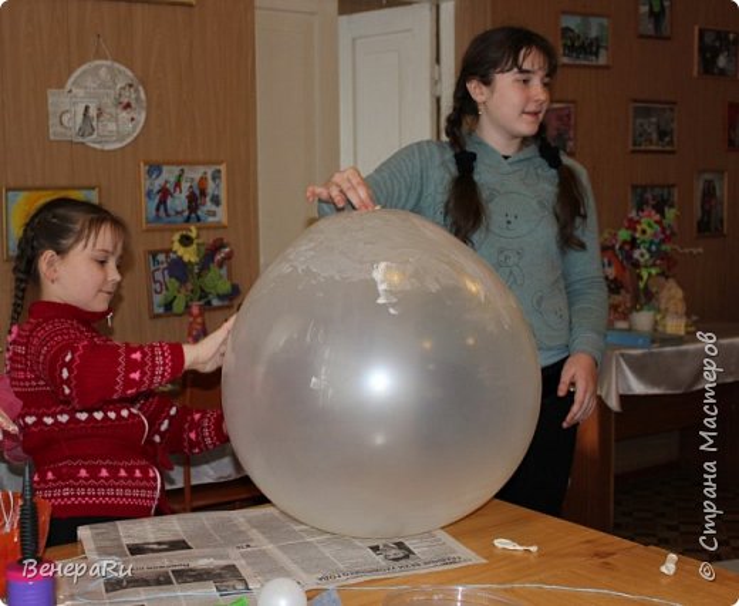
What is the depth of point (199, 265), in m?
3.631
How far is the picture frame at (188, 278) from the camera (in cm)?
360.5
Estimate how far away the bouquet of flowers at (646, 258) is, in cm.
428.9
